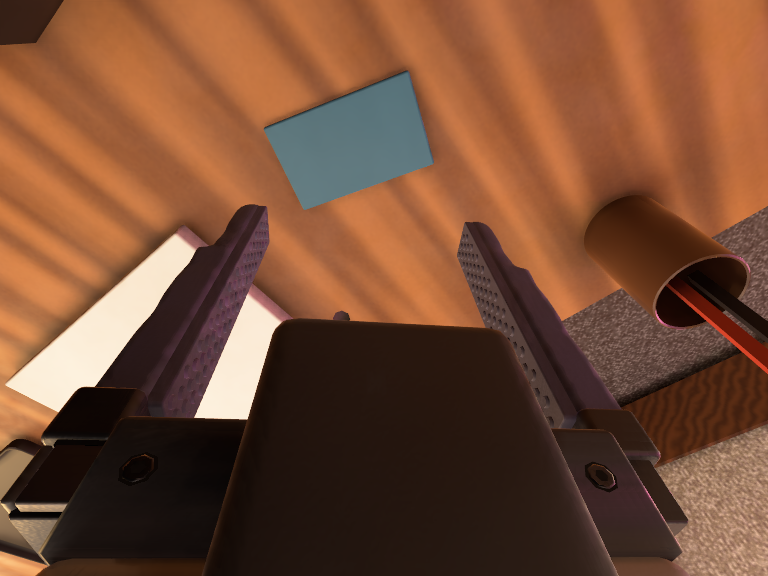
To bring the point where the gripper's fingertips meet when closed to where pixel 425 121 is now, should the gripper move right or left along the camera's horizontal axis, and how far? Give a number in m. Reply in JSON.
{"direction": "right", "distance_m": 0.032}

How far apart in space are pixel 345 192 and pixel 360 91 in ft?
0.196

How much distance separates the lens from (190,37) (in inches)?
8.12

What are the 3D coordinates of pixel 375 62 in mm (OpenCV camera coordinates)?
(-5, -124, 216)

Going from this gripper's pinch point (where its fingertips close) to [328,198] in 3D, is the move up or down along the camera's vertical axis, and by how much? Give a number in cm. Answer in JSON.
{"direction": "up", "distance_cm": 3.4}

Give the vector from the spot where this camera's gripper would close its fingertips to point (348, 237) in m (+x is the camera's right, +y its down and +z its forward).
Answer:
(-0.017, -0.012, 0.108)

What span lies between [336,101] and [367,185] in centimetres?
5.2

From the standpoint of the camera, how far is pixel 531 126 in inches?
9.40

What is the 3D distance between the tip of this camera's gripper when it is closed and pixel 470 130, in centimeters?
11.8

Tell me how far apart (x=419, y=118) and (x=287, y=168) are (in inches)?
3.36

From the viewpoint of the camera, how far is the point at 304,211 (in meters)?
0.263

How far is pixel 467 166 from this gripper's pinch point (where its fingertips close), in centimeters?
11.7

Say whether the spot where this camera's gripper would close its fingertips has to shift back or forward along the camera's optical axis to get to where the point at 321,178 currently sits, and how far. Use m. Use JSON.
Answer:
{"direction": "forward", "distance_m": 0.081}

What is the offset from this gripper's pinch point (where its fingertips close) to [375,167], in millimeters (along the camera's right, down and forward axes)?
(2, -51, 79)

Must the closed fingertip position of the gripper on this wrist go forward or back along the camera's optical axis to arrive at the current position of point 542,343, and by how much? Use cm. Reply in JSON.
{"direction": "back", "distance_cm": 6.5}

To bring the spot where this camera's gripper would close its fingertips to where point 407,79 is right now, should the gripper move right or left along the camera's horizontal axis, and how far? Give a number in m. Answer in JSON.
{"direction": "right", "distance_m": 0.020}

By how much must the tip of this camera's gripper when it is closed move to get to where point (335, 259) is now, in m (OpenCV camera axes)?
(-0.028, 0.003, 0.118)

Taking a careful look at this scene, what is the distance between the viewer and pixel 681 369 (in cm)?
146.8

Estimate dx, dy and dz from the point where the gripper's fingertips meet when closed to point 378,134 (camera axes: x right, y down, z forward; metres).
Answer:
(0.004, -0.068, 0.068)

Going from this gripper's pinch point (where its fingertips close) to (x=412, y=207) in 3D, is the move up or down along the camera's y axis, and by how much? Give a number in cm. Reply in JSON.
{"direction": "up", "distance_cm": 3.0}
